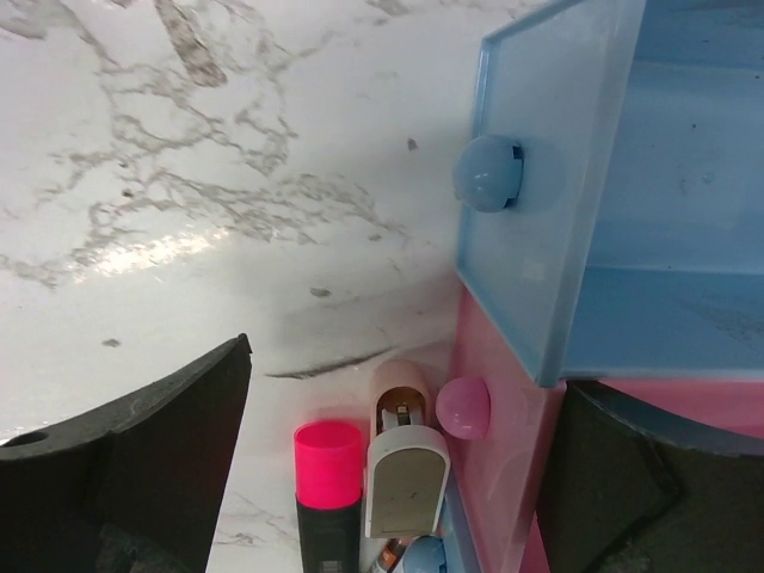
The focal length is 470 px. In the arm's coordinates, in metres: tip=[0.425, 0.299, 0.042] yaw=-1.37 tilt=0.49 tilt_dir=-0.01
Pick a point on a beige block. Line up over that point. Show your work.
Beige block: at (406, 478)
Spot straight below the gripper: (366, 318)
Gap right in the image ≈ 0.010 m
Gap up in the image ≈ -0.046 m
Image right, in the arm's axes = (cos(yaw), sin(yaw)) = (cos(-1.37), sin(-1.37)) = (0.199, -0.980)
Image up, in the arm's axes = (-sin(yaw), cos(yaw)) = (0.980, 0.199)
Move = gap right × image right + gap up × image up = 0.010 × (0.199, -0.980) + (-0.046) × (0.980, 0.199) = (-0.043, -0.019) m
Target = tip + move = (0.425, 0.299) + (-0.043, -0.019) = (0.382, 0.280) m
Length of the move = √((-0.043)² + (-0.019)²) = 0.047 m
Lined up already (within 0.02 m)? 0.047 ≥ 0.02, so no
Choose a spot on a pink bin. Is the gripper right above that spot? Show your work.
Pink bin: at (507, 418)
Spot straight below the gripper: (366, 318)
Gap right in the image ≈ 0.034 m
Gap up in the image ≈ -0.005 m
Image right, in the arm's axes = (cos(yaw), sin(yaw)) = (cos(-1.37), sin(-1.37)) = (0.199, -0.980)
Image up, in the arm's axes = (-sin(yaw), cos(yaw)) = (0.980, 0.199)
Move = gap right × image right + gap up × image up = 0.034 × (0.199, -0.980) + (-0.005) × (0.980, 0.199) = (0.002, -0.034) m
Target = tip + move = (0.425, 0.299) + (0.002, -0.034) = (0.427, 0.265) m
Length of the move = √(0.002² + (-0.034)²) = 0.034 m
Lined up (within 0.02 m)? 0.034 ≥ 0.02, so no
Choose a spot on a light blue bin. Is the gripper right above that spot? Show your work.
Light blue bin: at (573, 203)
Spot straight below the gripper: (366, 318)
Gap right in the image ≈ 0.034 m
Gap up in the image ≈ 0.056 m
Image right, in the arm's axes = (cos(yaw), sin(yaw)) = (cos(-1.37), sin(-1.37)) = (0.199, -0.980)
Image up, in the arm's axes = (-sin(yaw), cos(yaw)) = (0.980, 0.199)
Move = gap right × image right + gap up × image up = 0.034 × (0.199, -0.980) + 0.056 × (0.980, 0.199) = (0.062, -0.022) m
Target = tip + move = (0.425, 0.299) + (0.062, -0.022) = (0.487, 0.277) m
Length of the move = √(0.062² + (-0.022)²) = 0.066 m
Lined up (within 0.02 m)? 0.066 ≥ 0.02, so no
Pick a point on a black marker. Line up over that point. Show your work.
Black marker: at (328, 507)
Spot straight below the gripper: (366, 318)
Gap right in the image ≈ -0.018 m
Gap up in the image ≈ -0.076 m
Image right, in the arm's axes = (cos(yaw), sin(yaw)) = (cos(-1.37), sin(-1.37)) = (0.199, -0.980)
Image up, in the arm's axes = (-sin(yaw), cos(yaw)) = (0.980, 0.199)
Move = gap right × image right + gap up × image up = -0.018 × (0.199, -0.980) + (-0.076) × (0.980, 0.199) = (-0.078, 0.003) m
Target = tip + move = (0.425, 0.299) + (-0.078, 0.003) = (0.347, 0.302) m
Length of the move = √((-0.078)² + 0.003²) = 0.078 m
Lined up already (within 0.02 m)? 0.078 ≥ 0.02, so no
